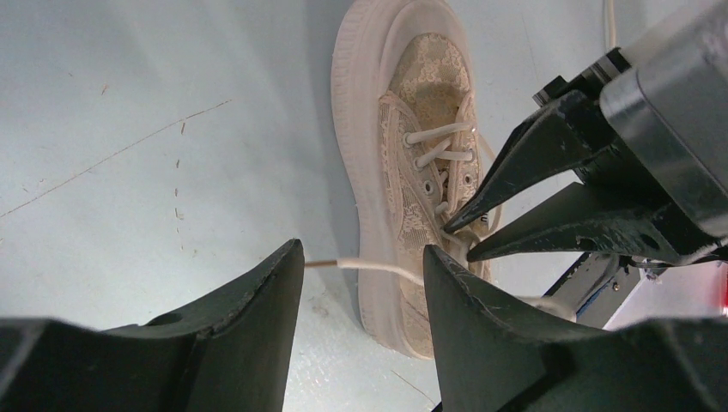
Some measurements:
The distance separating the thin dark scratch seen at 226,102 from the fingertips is 12.5 centimetres.
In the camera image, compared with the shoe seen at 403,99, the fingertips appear lower.
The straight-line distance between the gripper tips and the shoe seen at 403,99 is 11.4 centimetres.
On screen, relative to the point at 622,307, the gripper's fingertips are higher.
